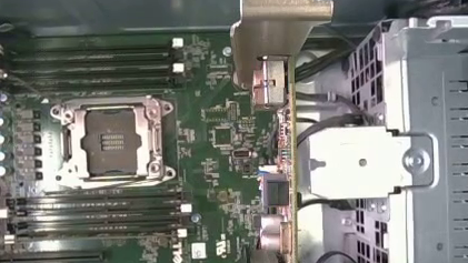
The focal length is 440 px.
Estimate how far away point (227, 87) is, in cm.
37.3
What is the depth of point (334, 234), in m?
0.39
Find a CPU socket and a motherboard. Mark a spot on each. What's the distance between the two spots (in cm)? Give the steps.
CPU socket: at (111, 134), depth ~ 36.6 cm
Motherboard: at (97, 212), depth ~ 36.8 cm
Offset in the image plane ~ 6.7 cm
Depth offset = 36.8 - 36.6 = 0.2 cm
Total distance = sqrt(offset in the image plane**2 + depth offset**2) = sqrt(6.7**2 + 0.2**2) = 6.7 cm
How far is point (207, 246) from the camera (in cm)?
37.3
